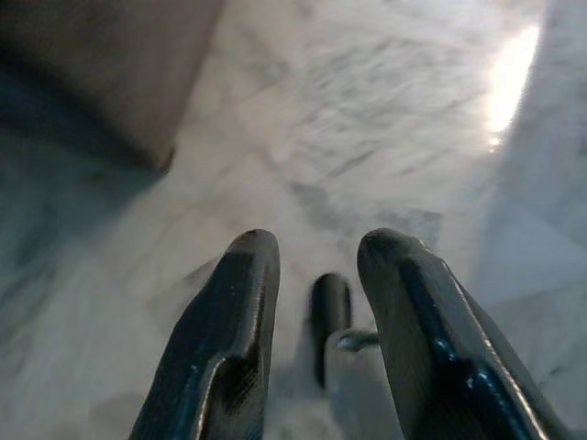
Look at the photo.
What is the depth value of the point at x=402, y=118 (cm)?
Somewhere near 68.3 cm.
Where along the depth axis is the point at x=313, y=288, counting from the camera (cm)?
It's roughly 63.7 cm from the lens.
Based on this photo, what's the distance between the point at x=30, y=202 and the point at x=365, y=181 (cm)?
Straight line: 72.8 cm.
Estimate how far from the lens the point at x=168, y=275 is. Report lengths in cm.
The point at x=168, y=275 sits about 64.9 cm away.
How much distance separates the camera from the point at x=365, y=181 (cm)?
The point at x=365, y=181 sits about 66.2 cm away.
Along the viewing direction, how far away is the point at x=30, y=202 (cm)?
About 81.7 cm.
